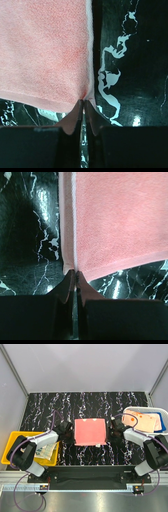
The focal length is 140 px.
Operator: In this picture, how far from the camera is the glossy table at pixel 40,210? Use inches.
Robot: I'd estimate 5.0in.
Operator: Compute the depth of the towel at pixel 129,221 in camera coordinates. Use inches.
Robot: Its depth is about 6.7in.
Operator: Find which of the point at 33,309 and the point at 84,247 lies farther from the camera.
Robot: My answer is the point at 84,247.
